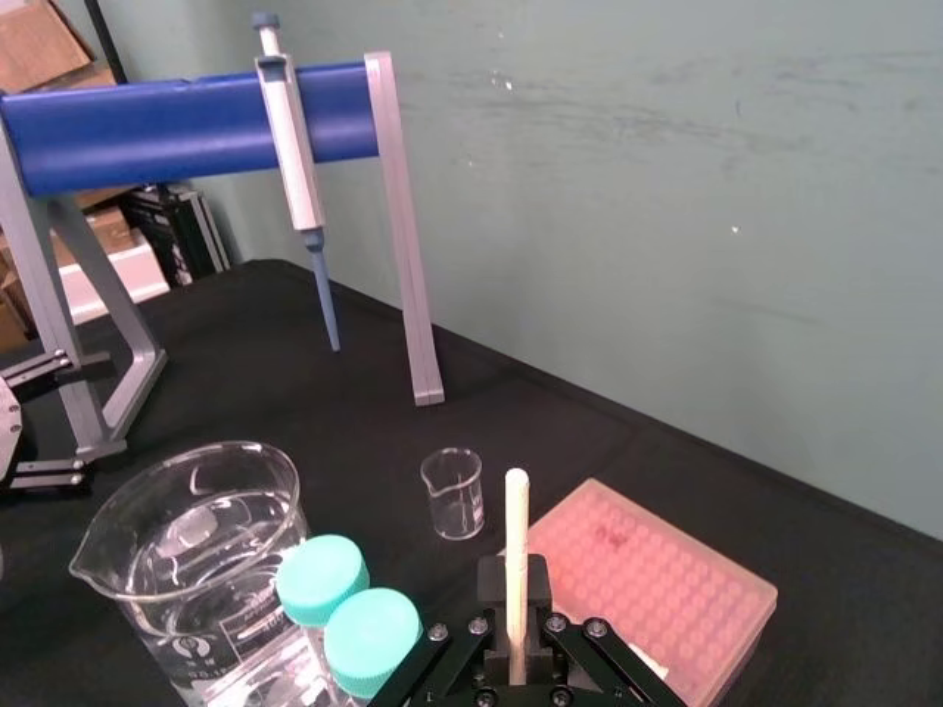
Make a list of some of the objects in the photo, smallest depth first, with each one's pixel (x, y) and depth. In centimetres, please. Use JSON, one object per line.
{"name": "bottle with turquoise cap", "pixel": [369, 635], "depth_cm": 20.0}
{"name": "bottle with turquoise cap", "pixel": [314, 579], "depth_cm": 22.2}
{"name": "small glass beaker", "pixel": [190, 550], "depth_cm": 28.9}
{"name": "small glass beaker", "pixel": [451, 477], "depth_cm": 39.5}
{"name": "cardboard box", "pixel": [90, 75], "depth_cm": 145.3}
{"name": "cardboard box", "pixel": [12, 296], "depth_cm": 154.8}
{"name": "cardboard box", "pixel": [109, 226], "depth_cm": 155.7}
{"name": "cardboard box", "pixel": [86, 199], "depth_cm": 156.6}
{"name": "cardboard box", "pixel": [12, 336], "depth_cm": 187.3}

